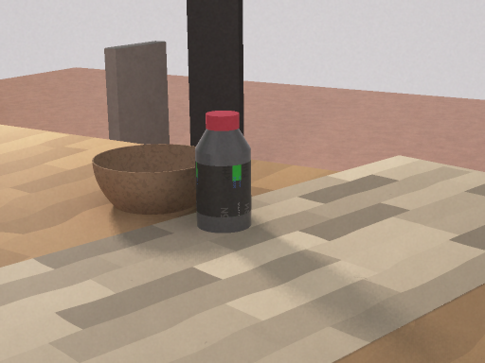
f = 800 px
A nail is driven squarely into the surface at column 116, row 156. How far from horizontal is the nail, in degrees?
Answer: 7
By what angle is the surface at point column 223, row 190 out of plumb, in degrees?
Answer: 0
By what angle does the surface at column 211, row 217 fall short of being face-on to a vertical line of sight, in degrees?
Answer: 89
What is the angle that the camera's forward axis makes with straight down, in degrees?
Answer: 75
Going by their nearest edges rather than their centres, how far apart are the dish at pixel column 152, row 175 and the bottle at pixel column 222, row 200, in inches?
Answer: 0.6
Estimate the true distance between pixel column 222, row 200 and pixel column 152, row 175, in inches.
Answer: 3.0
